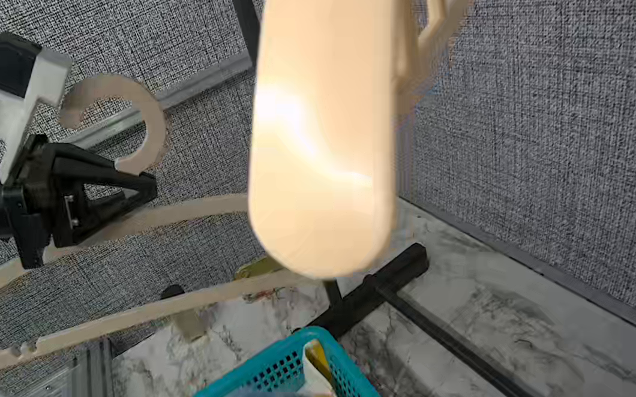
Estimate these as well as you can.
**What's the distance from my viewpoint to the point at 609,345 (inches)? No need to be exact. Return JSON.**
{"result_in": 23}

**How far is the point at 185,92 from where the picture was taken (inches)? No need to be exact. Return JSON.**
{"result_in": 28}

**Checking: how far is the point at 185,92 from the point at 539,44 (inches)? No need to be exact. Return JSON.**
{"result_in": 22}

**distance from camera to the point at 279,301 (inches)? No need to be exact. Return JSON.**
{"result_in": 31}

**Tell me which of the point at 515,83 and the point at 236,378 sits nearer to the lens. Return JSON.**
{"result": "point at 236,378"}

**Estimate depth: the point at 539,44. Use inches. No need to be exact. Return JSON.**
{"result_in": 23}

**Give me the depth of the point at 548,50. Use inches. No need to be exact. Return JSON.**
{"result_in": 22}

